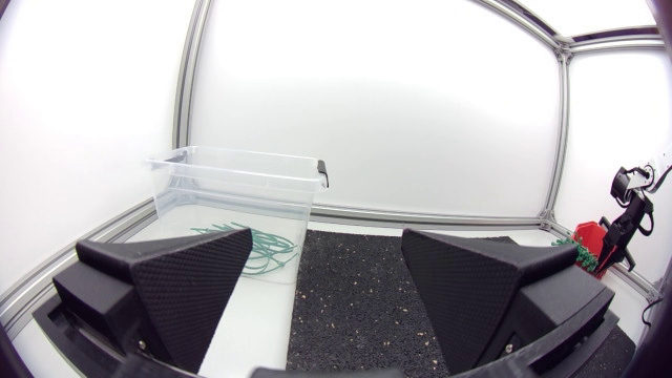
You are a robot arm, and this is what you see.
### Find the depth of the spot at (x=179, y=147). Tell me briefly.
55.9 cm, roughly.

### Please give distance of the spot at (x=503, y=149) from the spot at (x=179, y=147). Tell me briefly.
Just about 98.8 cm.

### How far from the spot at (x=135, y=164) is the spot at (x=368, y=135)? Tell me briefly.
I'd say 57.3 cm.

### Give me the direct distance from the spot at (x=350, y=62) to the spot at (x=392, y=174). Tell me briefly.
Approximately 32.0 cm.

### Out of the spot at (x=135, y=164) and the spot at (x=350, y=62), which is closer in? Tell me briefly.
The spot at (x=135, y=164) is nearer.

### How far from the camera would you say the spot at (x=368, y=135) is? Tell me briefly.
Estimated at 61.0 cm.

### What's the depth of the spot at (x=503, y=149) in this frame? Tell me briefly.
It's 62.6 cm away.

### Tell me how far into the scene the spot at (x=392, y=174) sits, measured from the camera. Tell me briefly.
63.3 cm, roughly.

